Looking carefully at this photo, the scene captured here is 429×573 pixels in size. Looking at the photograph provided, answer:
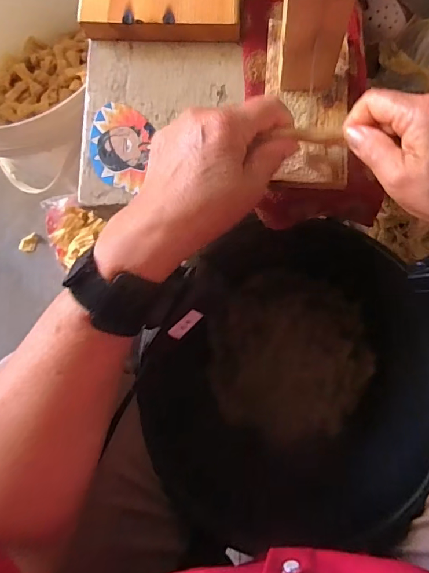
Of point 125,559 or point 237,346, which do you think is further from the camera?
point 237,346

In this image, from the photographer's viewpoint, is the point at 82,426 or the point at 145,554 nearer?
the point at 82,426

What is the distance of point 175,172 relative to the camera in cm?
25.3

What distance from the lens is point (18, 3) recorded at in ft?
2.093

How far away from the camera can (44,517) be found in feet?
0.958

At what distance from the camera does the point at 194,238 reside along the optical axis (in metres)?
0.264

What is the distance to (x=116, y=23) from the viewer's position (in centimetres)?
34.9

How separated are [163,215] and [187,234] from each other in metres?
0.019

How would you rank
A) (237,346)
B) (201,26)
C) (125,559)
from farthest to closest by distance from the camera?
(237,346), (125,559), (201,26)

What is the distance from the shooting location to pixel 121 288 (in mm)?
259

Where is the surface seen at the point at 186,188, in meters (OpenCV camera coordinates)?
(-0.015, -0.061, 0.248)

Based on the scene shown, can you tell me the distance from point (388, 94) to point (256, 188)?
4.06 inches

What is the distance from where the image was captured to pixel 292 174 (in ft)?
1.086

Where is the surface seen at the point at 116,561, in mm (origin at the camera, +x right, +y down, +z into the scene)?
(-66, 191, 378)

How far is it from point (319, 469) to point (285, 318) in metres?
0.206

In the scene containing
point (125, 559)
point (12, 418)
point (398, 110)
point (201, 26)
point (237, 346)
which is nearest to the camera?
point (398, 110)

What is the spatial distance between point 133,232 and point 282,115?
0.401 feet

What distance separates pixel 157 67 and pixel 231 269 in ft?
1.241

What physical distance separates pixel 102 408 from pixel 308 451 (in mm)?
433

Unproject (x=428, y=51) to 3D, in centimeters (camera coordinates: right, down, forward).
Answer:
(33.0, -36.3, 56.1)

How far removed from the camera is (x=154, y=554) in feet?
1.342

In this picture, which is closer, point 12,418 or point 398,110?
point 398,110

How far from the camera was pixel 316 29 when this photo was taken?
0.836ft
